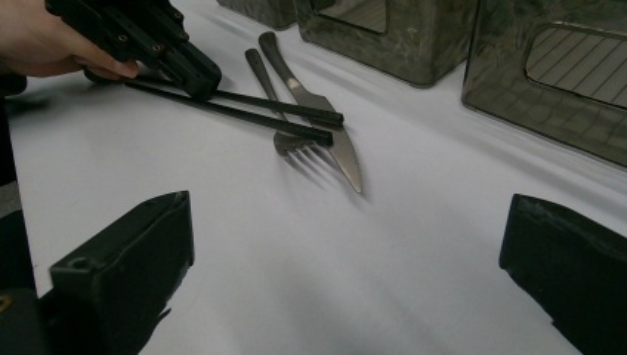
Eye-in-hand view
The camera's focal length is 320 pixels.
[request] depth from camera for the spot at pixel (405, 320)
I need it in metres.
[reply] ~0.131 m
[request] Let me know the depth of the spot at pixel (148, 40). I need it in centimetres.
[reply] ~24.8 cm
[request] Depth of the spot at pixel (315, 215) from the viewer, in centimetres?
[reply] ~17.4 cm
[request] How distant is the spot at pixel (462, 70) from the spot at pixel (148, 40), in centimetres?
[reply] ~23.8 cm
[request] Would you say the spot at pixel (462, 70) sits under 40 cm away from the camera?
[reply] yes
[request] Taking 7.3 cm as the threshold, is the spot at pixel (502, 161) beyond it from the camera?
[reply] yes
